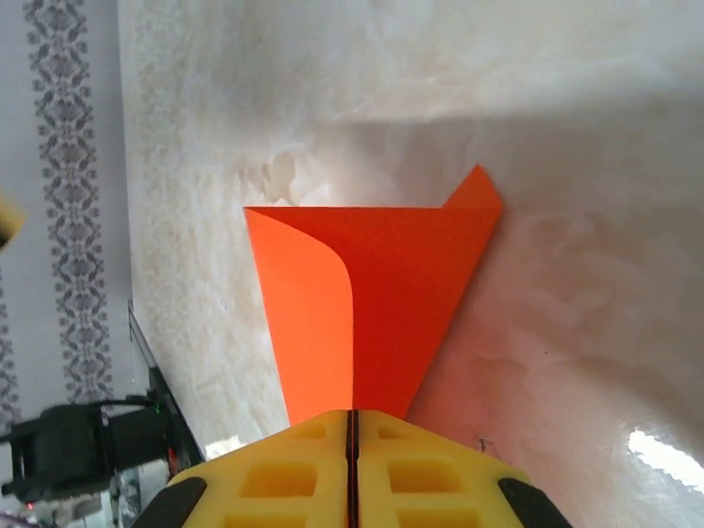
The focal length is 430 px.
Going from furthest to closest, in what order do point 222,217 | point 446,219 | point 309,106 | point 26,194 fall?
point 26,194, point 222,217, point 309,106, point 446,219

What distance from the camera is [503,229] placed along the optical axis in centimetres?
11.8

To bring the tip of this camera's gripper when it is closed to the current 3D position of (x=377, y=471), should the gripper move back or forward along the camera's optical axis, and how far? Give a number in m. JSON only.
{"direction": "back", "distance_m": 0.027}

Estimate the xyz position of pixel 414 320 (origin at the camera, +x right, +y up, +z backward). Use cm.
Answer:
(1.8, -1.5, -12.5)

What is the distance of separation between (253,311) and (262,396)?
5.4 centimetres

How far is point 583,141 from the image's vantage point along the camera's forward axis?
98mm

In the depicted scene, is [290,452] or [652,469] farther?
[652,469]

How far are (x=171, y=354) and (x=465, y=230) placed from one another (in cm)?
45.8

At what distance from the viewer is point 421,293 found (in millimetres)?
121

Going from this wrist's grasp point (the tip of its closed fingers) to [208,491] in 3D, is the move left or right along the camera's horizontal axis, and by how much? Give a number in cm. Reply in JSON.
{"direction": "left", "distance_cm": 2.1}

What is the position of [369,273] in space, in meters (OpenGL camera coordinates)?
(0.004, -0.001, -0.113)

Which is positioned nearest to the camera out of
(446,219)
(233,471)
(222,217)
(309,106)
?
(233,471)

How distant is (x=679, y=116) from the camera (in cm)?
8.3

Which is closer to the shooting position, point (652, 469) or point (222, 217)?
point (652, 469)

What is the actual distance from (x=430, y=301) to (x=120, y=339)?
764 millimetres

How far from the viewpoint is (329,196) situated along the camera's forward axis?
0.19 m

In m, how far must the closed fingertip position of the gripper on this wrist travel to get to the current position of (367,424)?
0.01

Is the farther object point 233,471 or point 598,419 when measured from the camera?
point 598,419

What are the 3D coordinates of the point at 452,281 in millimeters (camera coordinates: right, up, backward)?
(28, -3, -123)

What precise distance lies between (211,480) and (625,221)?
95mm

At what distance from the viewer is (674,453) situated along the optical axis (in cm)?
8.9

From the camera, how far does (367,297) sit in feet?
0.38

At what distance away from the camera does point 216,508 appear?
5.8cm

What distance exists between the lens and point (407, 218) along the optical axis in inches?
4.61

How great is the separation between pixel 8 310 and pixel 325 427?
2.509 feet

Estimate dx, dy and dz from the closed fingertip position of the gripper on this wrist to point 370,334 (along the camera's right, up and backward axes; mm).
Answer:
(4, 17, -29)

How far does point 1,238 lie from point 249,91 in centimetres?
14.9
